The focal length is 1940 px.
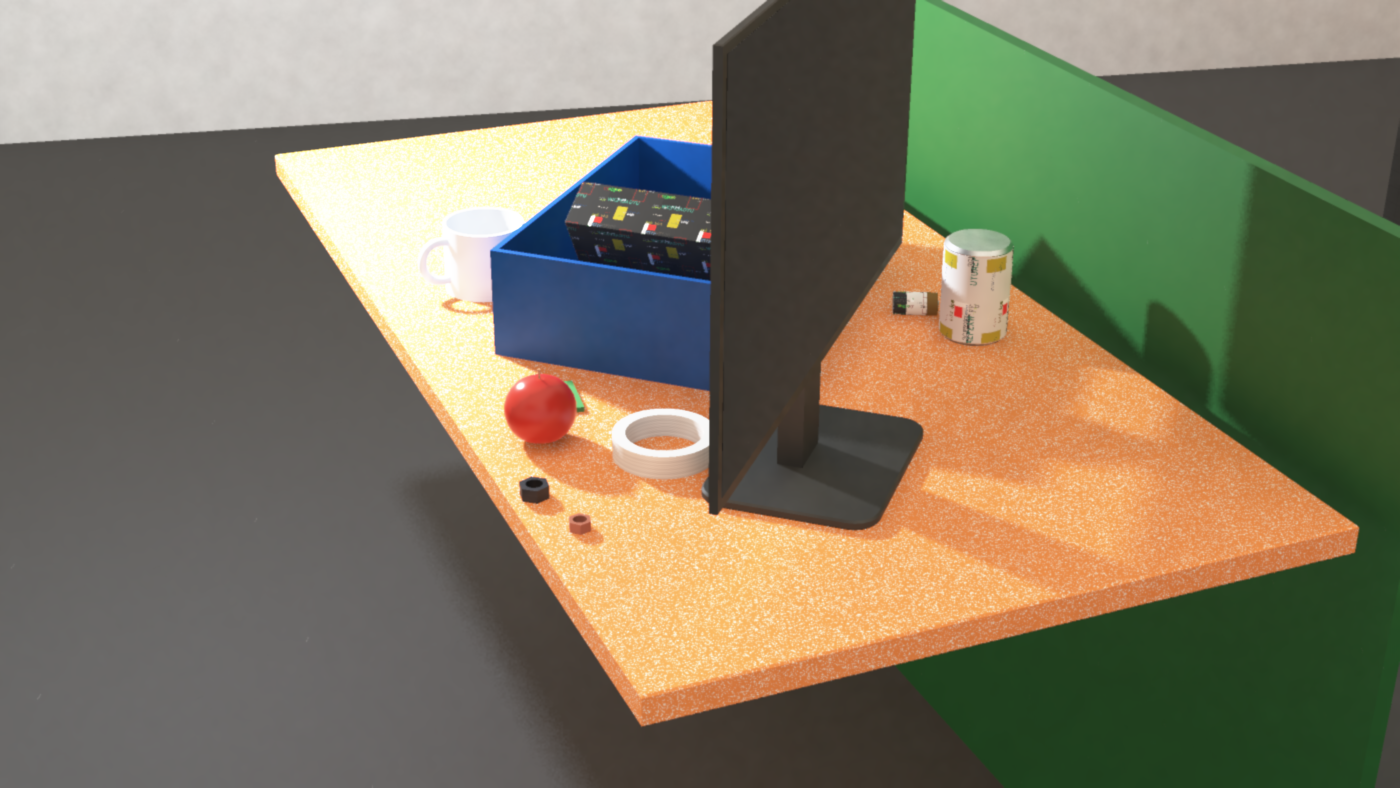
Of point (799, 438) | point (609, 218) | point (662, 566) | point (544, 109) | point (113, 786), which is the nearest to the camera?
point (662, 566)

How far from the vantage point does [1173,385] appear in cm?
207.9

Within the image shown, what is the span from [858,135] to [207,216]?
2966 millimetres

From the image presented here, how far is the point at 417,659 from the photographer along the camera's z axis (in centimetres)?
285.9

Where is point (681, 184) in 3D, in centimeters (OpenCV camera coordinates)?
(-2.2, -25.4, 235.6)

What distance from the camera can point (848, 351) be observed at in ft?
6.848

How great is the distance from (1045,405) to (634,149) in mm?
645

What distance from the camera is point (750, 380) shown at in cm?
157.2

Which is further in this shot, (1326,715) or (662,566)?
(1326,715)

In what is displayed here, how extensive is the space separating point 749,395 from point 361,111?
370.2 centimetres

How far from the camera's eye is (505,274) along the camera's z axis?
6.652 feet

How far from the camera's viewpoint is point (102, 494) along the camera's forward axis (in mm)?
3298

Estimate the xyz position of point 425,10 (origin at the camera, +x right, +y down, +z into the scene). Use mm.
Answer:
(-708, -989, 5003)

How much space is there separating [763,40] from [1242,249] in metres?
0.688

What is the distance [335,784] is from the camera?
8.509ft

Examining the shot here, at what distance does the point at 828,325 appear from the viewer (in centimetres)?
180.1

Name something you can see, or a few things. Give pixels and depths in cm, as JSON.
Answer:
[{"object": "nut", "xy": [534, 490], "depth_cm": 178.0}]

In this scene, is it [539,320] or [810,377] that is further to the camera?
[539,320]
